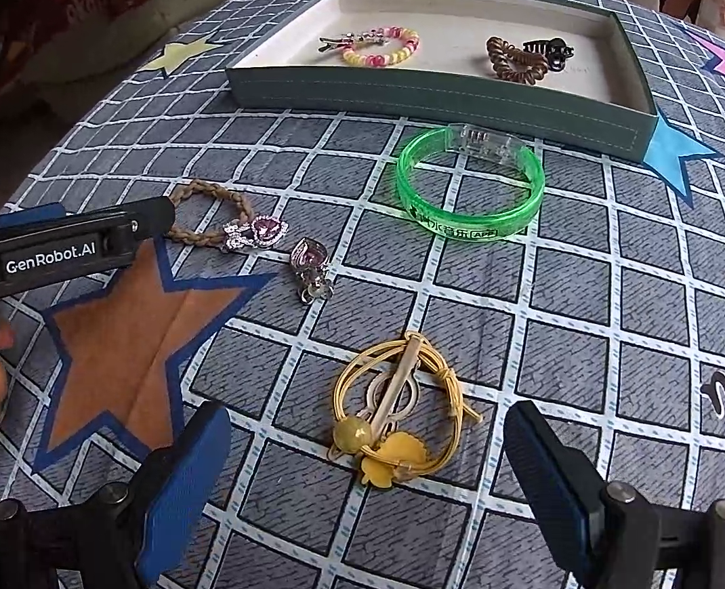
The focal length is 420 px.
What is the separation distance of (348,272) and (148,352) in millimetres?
103

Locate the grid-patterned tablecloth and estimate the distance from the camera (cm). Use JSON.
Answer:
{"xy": [613, 269], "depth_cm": 16.8}

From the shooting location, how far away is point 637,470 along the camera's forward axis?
12.2 cm

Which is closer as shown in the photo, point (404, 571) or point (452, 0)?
point (404, 571)

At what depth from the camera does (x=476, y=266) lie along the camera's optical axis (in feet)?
0.591

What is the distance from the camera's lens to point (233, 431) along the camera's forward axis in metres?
0.154

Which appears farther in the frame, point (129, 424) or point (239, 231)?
point (239, 231)

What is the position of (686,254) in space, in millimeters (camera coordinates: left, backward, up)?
(-166, -166, 21)

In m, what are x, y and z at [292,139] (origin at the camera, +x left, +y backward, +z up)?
(0.045, -0.253, 0.100)

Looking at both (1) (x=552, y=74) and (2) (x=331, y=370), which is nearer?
(2) (x=331, y=370)

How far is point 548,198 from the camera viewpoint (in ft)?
0.647

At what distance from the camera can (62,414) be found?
0.166m

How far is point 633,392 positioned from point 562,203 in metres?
0.102

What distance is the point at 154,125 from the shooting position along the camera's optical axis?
30.2 cm

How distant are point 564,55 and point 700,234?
0.571 feet

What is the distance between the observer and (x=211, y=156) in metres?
0.255

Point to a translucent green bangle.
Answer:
[471,181]

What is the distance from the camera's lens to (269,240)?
201 mm

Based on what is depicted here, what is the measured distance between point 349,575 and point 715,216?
26.1 cm

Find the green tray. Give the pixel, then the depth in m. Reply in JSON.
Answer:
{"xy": [431, 96], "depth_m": 0.228}
